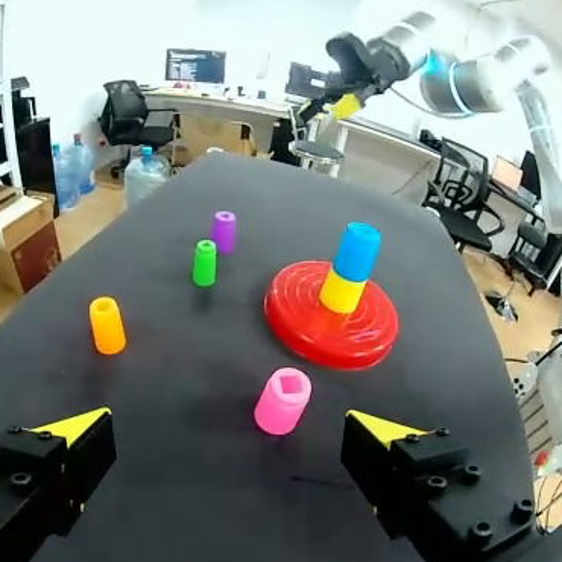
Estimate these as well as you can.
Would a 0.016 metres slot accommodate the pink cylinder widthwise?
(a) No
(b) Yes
a

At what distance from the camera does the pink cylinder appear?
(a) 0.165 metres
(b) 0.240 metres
b

